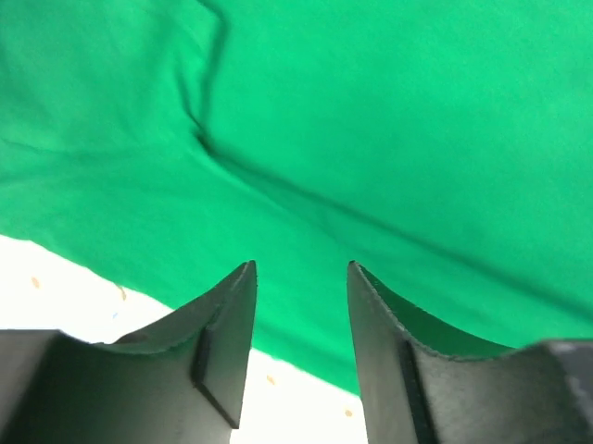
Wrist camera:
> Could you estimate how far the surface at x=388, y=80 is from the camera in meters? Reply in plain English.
Estimated at 0.188 meters.
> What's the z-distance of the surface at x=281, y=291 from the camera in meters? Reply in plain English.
0.247 meters, roughly.
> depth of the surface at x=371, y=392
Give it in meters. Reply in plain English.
Roughly 0.095 meters.
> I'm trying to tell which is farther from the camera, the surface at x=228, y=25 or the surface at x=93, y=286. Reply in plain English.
The surface at x=93, y=286, by depth.
